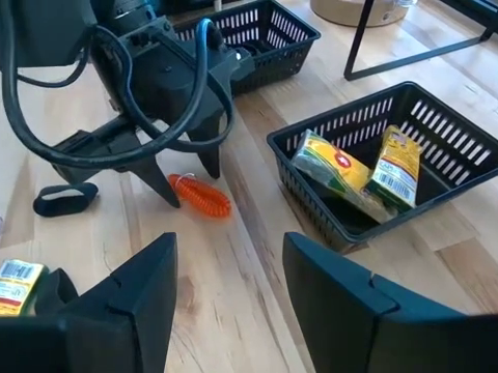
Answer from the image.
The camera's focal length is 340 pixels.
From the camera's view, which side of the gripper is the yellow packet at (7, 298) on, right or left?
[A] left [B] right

[A]

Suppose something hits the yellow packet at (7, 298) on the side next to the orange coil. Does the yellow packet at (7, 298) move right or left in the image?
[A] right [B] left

[B]

